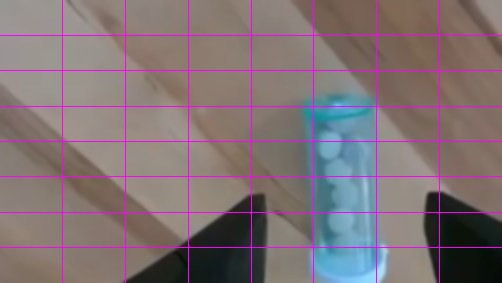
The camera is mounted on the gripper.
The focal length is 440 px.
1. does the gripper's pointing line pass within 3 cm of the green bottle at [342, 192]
Yes.
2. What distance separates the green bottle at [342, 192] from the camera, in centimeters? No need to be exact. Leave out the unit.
15
